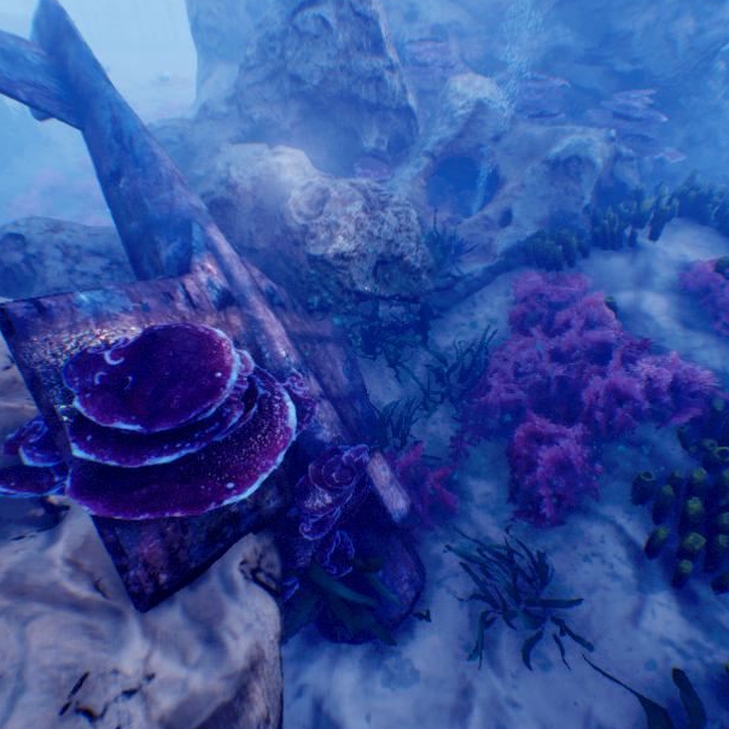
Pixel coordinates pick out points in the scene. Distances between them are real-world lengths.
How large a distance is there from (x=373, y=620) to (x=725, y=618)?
327 cm

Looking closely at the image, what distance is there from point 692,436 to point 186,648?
19.0 feet

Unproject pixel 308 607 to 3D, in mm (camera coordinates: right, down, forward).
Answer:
(-545, 2362, 3714)

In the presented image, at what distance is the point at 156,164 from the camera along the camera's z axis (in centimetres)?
530

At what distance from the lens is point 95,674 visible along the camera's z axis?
2.29 meters

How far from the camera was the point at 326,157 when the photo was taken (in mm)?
8358

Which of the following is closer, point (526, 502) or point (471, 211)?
point (526, 502)

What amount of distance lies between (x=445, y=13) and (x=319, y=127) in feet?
19.0

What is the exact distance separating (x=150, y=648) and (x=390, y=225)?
492 cm

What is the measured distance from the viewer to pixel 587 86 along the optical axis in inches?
388

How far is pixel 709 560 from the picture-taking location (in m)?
3.65

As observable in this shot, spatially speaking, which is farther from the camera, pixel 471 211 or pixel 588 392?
pixel 471 211

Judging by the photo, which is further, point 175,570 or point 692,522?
point 692,522

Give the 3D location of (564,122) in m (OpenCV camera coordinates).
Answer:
(5.13, -6.22, 10.04)

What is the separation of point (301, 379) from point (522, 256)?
17.2 feet

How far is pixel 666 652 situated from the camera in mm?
3468

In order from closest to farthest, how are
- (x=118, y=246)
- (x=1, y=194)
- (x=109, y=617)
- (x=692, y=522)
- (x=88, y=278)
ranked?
(x=109, y=617) → (x=692, y=522) → (x=88, y=278) → (x=118, y=246) → (x=1, y=194)

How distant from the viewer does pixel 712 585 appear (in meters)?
3.66

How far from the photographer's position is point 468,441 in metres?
5.83

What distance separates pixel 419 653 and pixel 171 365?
3921 mm

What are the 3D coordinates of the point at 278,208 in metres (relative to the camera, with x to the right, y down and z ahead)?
(-1.33, -2.40, 5.96)

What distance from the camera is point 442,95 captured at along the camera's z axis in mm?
8818

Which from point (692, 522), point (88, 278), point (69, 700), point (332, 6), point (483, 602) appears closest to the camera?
point (69, 700)
